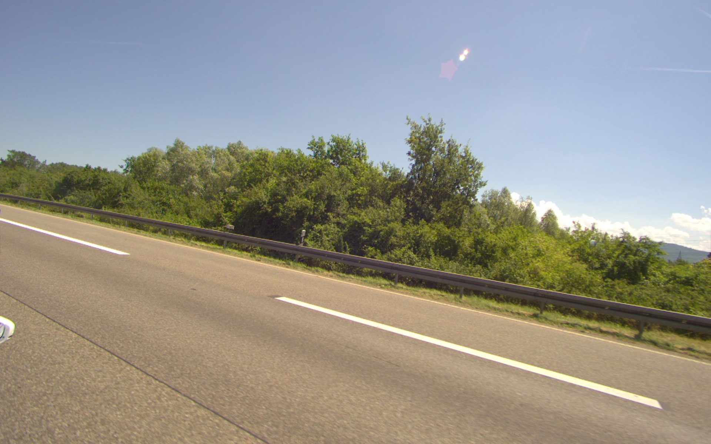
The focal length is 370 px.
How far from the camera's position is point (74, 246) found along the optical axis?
10.8 metres

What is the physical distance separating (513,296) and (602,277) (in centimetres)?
556

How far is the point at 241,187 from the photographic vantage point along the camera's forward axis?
23.0 meters

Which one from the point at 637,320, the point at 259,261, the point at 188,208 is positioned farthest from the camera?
the point at 188,208

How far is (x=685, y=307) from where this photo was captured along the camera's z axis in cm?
936

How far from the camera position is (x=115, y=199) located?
88.6 ft

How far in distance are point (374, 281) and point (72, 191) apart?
109ft

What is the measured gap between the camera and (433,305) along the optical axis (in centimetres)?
900

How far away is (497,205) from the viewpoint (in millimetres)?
64238

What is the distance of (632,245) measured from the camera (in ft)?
40.1

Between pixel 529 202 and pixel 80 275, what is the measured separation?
221 feet

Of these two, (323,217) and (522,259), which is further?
(323,217)

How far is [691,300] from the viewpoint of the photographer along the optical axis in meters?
10.2

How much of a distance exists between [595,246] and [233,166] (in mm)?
47078

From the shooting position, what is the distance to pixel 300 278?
34.8 ft

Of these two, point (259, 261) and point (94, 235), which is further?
point (94, 235)

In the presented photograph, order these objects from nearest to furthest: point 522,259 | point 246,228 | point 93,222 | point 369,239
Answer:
point 522,259, point 369,239, point 246,228, point 93,222

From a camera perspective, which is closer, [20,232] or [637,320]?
[637,320]

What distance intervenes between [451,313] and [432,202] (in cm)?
1051

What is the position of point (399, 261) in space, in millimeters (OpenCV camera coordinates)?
(1573, 1062, 13450)

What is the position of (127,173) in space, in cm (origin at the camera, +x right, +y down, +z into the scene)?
(-2100, -514, 3345)

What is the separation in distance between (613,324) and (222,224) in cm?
1681

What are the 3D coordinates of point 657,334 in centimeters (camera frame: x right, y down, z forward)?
(726, 239, 884)
